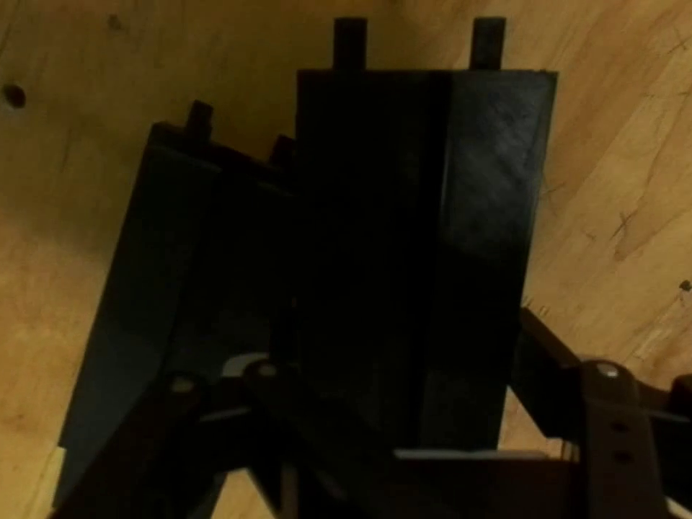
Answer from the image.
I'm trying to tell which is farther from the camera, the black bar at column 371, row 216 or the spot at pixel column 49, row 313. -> spot at pixel column 49, row 313
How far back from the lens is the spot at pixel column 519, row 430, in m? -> 0.28
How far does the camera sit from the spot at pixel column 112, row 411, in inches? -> 9
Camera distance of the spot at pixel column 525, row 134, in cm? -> 14
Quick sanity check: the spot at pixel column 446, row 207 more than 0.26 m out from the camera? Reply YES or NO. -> NO
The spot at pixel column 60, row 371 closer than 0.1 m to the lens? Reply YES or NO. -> NO
